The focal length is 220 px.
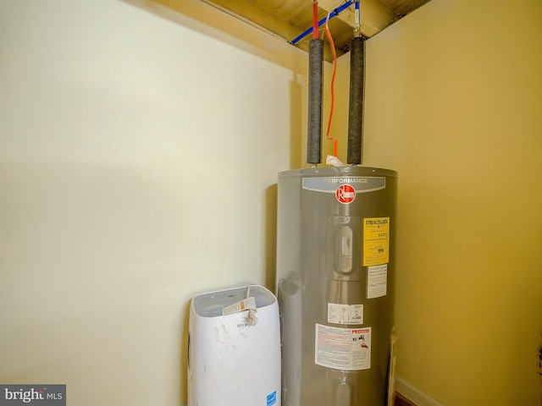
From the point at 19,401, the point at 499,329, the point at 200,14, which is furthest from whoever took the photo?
the point at 200,14

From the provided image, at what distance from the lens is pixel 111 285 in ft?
2.64

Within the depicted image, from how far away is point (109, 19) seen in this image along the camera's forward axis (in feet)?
2.58

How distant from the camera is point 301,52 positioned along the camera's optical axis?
1.27 m

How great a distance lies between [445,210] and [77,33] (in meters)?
1.56

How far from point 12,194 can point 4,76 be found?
357 millimetres

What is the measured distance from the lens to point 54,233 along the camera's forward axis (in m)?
0.72

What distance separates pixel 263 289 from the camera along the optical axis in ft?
3.20

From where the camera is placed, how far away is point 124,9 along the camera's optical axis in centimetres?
81

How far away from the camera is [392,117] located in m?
1.13

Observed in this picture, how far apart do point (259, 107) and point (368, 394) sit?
50.5 inches

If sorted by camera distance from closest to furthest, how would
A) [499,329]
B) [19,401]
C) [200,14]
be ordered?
[19,401] → [499,329] → [200,14]

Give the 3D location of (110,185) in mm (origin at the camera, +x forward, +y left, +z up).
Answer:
(797, 589, 64)

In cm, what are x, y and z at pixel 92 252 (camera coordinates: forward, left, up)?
(77, 63, -18)

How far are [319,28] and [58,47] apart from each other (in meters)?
1.17

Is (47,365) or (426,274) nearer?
(47,365)

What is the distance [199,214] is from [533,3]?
144 centimetres

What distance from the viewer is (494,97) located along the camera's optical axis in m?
0.82

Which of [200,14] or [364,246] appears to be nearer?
[364,246]

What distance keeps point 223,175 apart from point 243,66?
552mm

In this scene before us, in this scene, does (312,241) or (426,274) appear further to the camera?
(426,274)

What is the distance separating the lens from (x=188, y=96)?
3.07ft

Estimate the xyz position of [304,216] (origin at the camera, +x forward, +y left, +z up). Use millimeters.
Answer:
(804, -124, -52)
